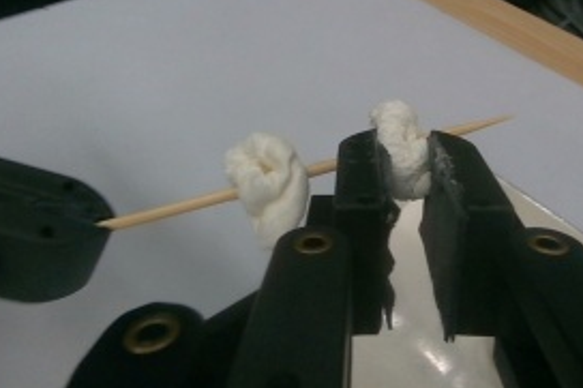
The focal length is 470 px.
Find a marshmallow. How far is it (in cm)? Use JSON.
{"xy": [264, 168], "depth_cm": 8.9}
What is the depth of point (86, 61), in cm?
32.0
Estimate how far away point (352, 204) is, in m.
0.078
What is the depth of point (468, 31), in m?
0.384
